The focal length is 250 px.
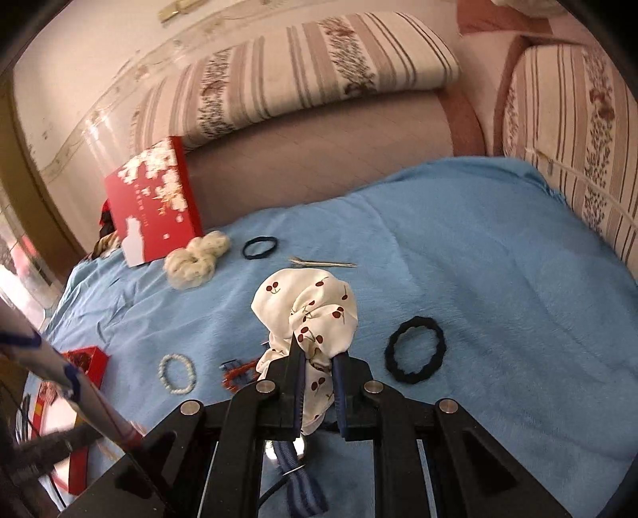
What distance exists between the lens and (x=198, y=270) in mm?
344

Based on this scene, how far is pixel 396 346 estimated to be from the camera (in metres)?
0.199

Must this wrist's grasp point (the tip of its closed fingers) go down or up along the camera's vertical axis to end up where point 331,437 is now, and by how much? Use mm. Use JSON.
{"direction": "down", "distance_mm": 90}

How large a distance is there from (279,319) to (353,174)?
39.8cm

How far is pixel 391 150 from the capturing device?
1.346 feet

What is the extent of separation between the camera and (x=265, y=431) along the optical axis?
2.50 inches

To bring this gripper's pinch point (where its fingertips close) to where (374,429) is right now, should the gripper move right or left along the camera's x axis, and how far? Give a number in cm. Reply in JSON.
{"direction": "right", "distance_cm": 1.7}

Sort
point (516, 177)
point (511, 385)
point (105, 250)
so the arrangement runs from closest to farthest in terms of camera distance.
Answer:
point (511, 385) < point (516, 177) < point (105, 250)

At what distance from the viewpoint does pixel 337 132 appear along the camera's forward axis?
402mm

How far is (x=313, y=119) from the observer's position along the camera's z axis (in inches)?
15.46

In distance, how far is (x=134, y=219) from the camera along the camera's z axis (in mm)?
414

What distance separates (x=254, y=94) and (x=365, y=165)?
25.1 cm

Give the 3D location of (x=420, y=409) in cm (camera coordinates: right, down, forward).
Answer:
(3.5, 4.5, 6.7)

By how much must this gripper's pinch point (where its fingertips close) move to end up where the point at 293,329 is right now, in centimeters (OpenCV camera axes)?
(-1.2, -1.0, -1.5)

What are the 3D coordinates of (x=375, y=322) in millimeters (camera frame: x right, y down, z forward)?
(57, 46, 224)

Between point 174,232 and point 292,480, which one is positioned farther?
point 174,232

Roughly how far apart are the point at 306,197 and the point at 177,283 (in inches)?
11.50

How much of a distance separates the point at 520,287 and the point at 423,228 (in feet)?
0.486

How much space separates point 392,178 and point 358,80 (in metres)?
0.200

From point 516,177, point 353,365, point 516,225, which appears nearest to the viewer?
point 353,365

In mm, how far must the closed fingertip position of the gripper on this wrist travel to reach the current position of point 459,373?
127

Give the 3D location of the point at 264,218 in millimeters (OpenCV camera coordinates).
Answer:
(-95, -103, 448)

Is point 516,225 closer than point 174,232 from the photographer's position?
Yes

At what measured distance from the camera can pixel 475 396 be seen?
142 mm

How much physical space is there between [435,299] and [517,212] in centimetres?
21.7

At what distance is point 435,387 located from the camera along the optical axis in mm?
162
